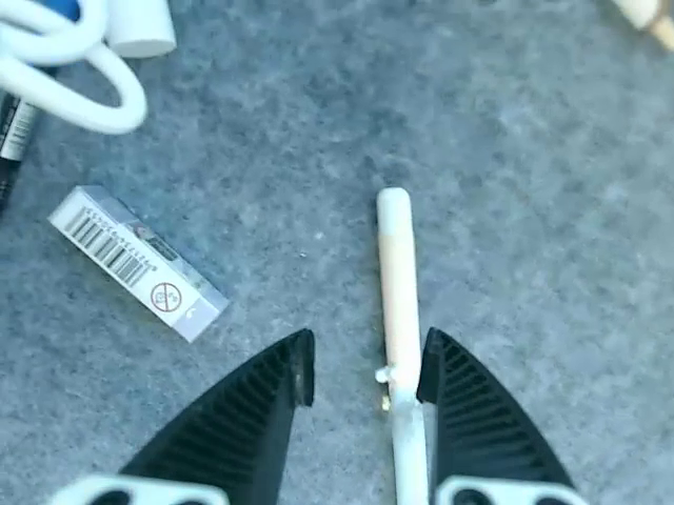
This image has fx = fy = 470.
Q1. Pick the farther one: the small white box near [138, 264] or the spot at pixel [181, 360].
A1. spot at pixel [181, 360]

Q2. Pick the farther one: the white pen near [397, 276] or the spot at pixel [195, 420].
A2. white pen near [397, 276]

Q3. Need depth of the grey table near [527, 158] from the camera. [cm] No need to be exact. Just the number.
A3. 17

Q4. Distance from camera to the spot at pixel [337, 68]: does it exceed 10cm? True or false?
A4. True.

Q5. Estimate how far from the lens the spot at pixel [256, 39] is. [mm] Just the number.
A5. 156

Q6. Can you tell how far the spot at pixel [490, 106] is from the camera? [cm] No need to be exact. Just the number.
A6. 16

